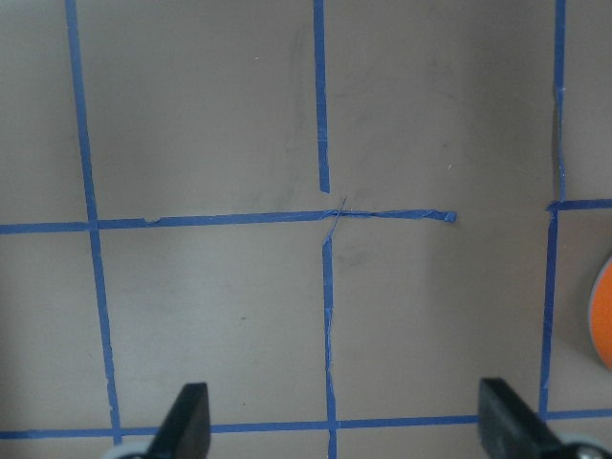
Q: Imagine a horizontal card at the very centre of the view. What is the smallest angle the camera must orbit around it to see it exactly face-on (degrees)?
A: approx. 9 deg
